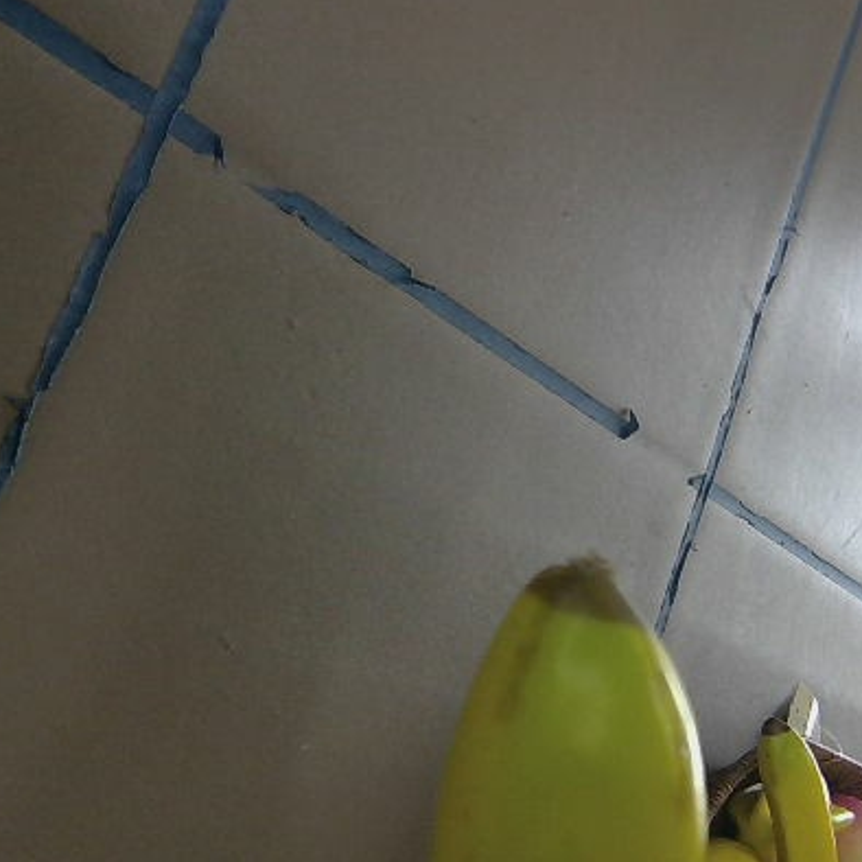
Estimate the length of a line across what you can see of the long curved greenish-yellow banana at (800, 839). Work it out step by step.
Actual span ~ 3.1 cm
Endpoints: (778, 843), (832, 835)
Span in pixels = sqrt((832 - 778)**2 + (843 - 835)**2) = 55 px
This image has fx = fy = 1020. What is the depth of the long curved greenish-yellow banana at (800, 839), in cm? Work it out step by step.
Distance from the camera = focal length * actual span / span in pixels = 1020 * 3.1 / 55 = 57.5 cm
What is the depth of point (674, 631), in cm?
61.3
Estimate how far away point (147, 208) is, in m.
0.347
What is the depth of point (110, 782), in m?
0.364
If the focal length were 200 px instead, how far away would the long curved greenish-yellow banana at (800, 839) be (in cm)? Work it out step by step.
Distance from the camera = focal length * actual span / span in pixels = 200 * 3.1 / 55 = 11.3 cm
